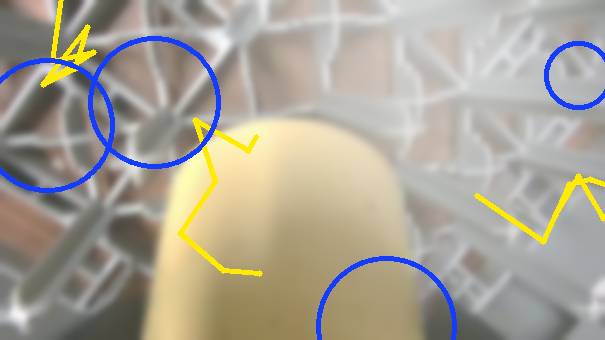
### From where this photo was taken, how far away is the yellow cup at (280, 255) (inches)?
3.1 inches

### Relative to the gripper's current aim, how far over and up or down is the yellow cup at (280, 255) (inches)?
0.0 inches left / 0.9 inches up

